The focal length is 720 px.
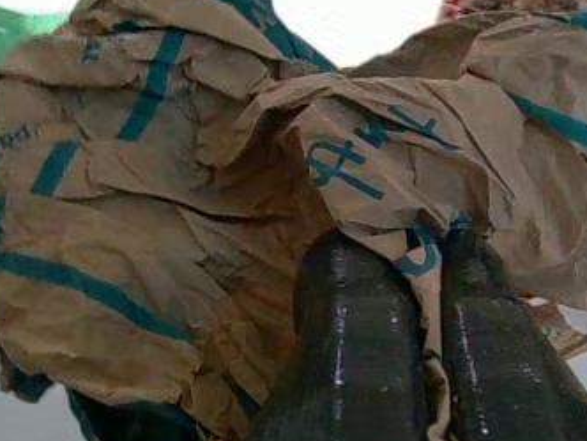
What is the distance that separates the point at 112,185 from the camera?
0.119 meters

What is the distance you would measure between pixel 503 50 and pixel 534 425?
73mm

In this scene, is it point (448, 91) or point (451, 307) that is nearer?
point (451, 307)

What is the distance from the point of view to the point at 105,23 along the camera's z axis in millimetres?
135

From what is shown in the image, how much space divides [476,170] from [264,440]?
55 mm

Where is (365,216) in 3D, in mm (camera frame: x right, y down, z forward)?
(9, 0, 91)

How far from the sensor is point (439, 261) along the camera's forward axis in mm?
90

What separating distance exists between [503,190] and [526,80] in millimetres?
21

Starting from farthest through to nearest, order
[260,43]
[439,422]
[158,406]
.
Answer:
[260,43] → [158,406] → [439,422]

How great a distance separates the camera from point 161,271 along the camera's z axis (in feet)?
0.372

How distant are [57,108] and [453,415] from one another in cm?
9.3

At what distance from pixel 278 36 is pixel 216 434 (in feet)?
0.237

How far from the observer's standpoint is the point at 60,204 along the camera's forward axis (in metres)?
0.118

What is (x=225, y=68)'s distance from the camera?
0.129 m

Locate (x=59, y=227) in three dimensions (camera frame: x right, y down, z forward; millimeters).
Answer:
(-37, 1, 116)

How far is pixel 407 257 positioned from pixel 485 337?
20 millimetres

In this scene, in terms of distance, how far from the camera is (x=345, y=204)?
93mm

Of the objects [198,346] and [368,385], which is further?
[198,346]

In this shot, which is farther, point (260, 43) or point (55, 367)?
point (260, 43)

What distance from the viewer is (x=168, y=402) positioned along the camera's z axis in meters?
0.101

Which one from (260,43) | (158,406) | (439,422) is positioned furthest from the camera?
(260,43)

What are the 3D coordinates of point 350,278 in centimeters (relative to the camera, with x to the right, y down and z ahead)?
(0.7, 0.7, 8.1)

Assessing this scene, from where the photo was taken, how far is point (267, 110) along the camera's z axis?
0.111m
